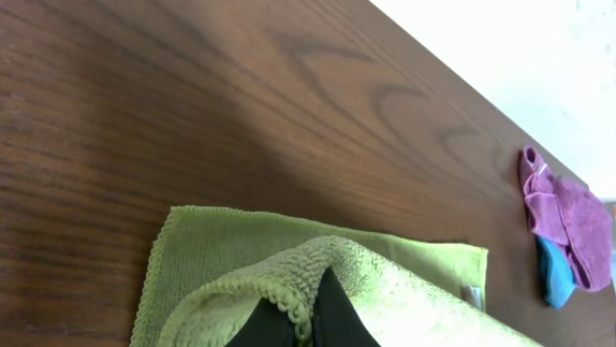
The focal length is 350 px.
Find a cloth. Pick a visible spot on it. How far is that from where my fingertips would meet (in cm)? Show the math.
Where the fingertips would meet: pixel (299, 277), depth ≈ 9.5 cm
Cloth: pixel (556, 273), depth ≈ 44.6 cm
Forward = object depth − fingertip depth = 44.6 − 9.5 = 35.1 cm
Right of the fingertips ≈ 32.8 cm
Down from the fingertips ≈ 12.0 cm
Distance = √(forward² + right² + down²) = √(35.1² + 32.8² + 12.0²) = 49.5 cm
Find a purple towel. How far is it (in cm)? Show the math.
Location: (569, 214)
Edges: (520, 162), (609, 268)
Span in pixels = √((609 − 520)² + (268 − 162)²) = 138 px
Real span ≈ 20.1 cm
Depth = focal length × real span ÷ span in pixels = 350 × 20.1 ÷ 138 = 51.0 cm
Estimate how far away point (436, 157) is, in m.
0.339
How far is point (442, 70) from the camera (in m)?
0.403
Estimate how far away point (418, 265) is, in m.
0.270
